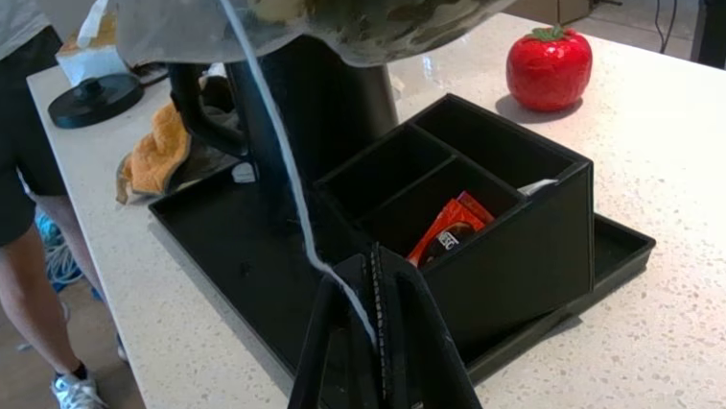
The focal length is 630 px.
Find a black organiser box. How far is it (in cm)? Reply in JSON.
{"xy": [515, 272], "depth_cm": 34.2}
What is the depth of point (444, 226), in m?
0.39
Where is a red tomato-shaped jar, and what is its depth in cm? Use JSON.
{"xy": [550, 60], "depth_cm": 55.5}
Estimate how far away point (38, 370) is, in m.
1.78
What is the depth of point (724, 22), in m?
1.25
